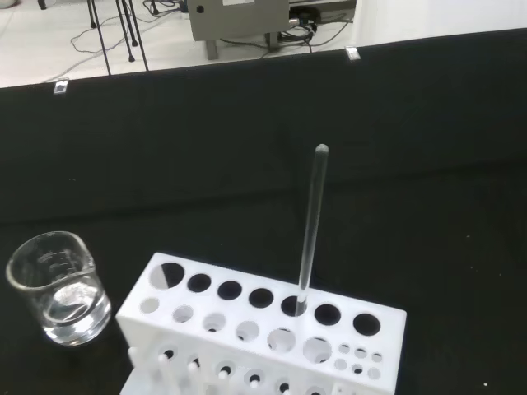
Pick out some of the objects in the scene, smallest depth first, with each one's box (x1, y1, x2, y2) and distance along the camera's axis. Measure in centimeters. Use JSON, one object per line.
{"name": "glass stirring rod", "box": [295, 144, 329, 317], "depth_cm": 30.7}
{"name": "white test tube rack", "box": [116, 253, 406, 395], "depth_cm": 40.7}
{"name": "glass beaker", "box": [6, 231, 111, 346], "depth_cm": 50.6}
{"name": "grey metal box", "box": [188, 0, 289, 40], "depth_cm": 227.5}

